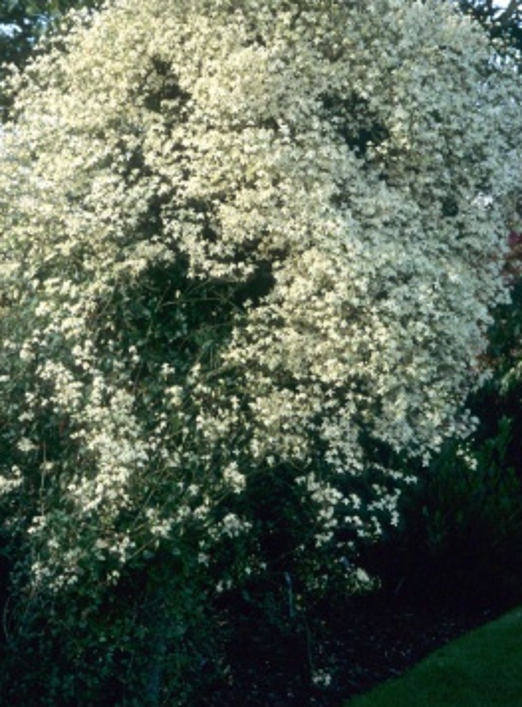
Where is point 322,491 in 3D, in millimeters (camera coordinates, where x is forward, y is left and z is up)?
(6324, -293, -658)

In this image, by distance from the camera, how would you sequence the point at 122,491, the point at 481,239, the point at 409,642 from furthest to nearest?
the point at 409,642 → the point at 481,239 → the point at 122,491

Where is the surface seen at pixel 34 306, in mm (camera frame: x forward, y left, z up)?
(6467, 1122, 231)

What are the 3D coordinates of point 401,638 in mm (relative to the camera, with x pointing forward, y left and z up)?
(9969, -1050, -2126)

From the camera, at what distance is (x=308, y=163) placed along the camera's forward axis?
6.00 meters

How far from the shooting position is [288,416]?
19.8 feet

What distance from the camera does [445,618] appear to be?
1061cm

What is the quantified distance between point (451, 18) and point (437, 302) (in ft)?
5.39

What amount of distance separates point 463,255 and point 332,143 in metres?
1.08

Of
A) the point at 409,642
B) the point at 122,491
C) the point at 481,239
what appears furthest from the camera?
the point at 409,642

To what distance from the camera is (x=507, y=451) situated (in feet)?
45.3

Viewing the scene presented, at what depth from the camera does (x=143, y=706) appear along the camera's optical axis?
6.31m

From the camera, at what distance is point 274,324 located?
6.36 meters

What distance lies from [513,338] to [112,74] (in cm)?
509

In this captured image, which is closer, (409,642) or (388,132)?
(388,132)

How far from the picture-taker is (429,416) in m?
6.25

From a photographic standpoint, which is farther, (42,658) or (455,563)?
(455,563)

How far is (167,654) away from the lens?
6431 millimetres

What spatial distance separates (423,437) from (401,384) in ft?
1.95

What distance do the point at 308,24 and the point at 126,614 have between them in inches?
117

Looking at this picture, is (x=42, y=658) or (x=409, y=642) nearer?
(x=42, y=658)

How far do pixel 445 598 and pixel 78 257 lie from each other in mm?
5612

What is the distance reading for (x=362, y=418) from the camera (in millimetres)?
6456
